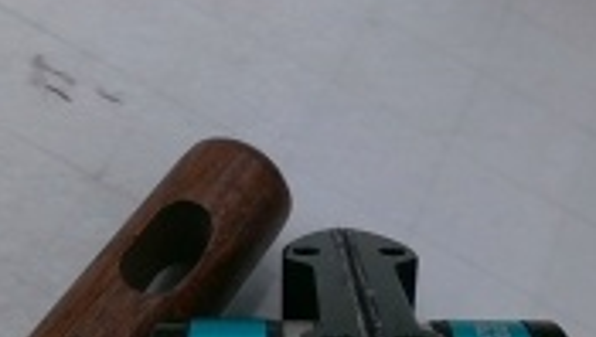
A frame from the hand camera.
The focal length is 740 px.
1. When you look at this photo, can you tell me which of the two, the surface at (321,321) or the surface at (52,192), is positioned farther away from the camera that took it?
surface at (52,192)
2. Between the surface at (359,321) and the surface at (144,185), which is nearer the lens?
surface at (359,321)
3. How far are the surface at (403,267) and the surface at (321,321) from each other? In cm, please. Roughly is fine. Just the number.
2
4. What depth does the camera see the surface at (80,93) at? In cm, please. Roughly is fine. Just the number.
12
